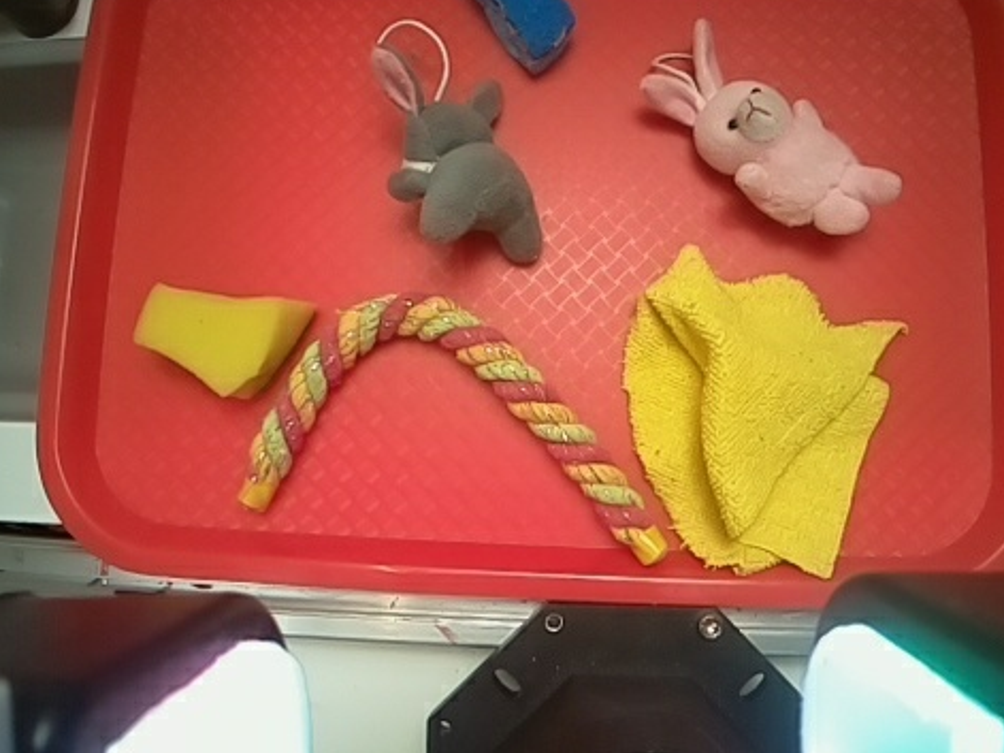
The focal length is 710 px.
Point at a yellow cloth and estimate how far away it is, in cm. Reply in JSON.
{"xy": [757, 408], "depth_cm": 26.2}
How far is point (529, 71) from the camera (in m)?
0.295
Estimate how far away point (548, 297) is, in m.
0.292
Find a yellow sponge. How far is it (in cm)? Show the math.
Location: (220, 333)
Edge pixels: (134, 334), (291, 351)
Size in pixels = √((291 - 134)² + (351 - 334)²) = 158 px
Physical size ≈ 6.0 cm
Distance from the camera = focal length × physical size / size in pixels = 710 × 6.0 / 158 = 27.0 cm
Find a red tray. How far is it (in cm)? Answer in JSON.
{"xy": [197, 122], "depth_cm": 30.5}
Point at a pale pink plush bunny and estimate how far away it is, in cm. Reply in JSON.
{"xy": [772, 143], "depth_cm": 26.6}
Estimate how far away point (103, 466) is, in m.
0.292
